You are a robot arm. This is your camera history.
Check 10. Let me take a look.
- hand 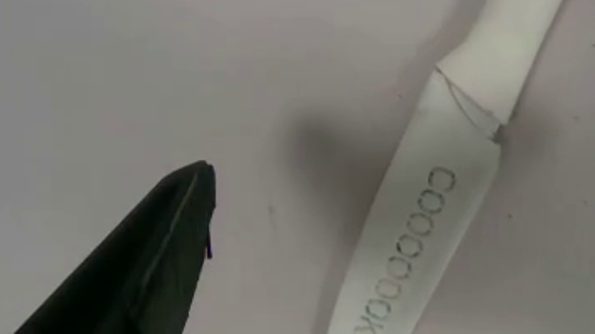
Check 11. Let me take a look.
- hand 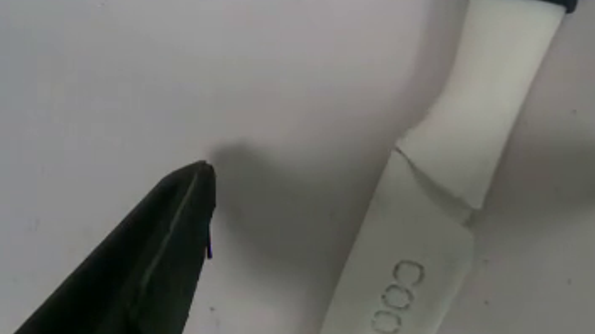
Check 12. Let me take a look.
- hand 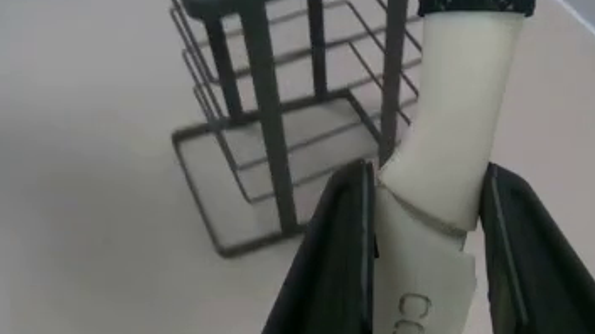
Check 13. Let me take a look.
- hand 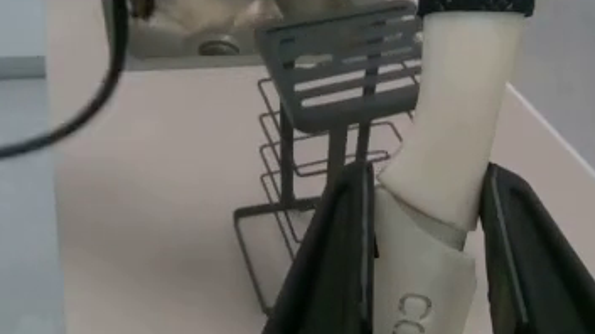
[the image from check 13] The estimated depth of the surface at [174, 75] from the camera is 29.8 inches.
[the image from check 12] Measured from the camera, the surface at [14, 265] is 15.9 inches away.
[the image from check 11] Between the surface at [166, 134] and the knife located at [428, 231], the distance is 2.7 inches.
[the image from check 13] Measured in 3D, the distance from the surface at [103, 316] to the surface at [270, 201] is 7.7 inches.
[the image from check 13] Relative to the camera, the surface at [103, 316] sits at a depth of 18.4 inches.
